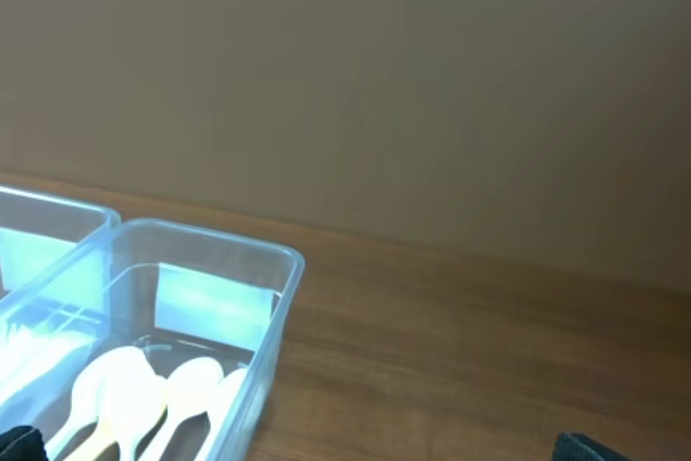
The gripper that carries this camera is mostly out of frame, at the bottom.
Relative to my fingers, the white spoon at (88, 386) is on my left.
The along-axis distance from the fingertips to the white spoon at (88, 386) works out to 8.4 in.
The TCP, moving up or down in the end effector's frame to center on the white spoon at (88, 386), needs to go 5.9 in down.
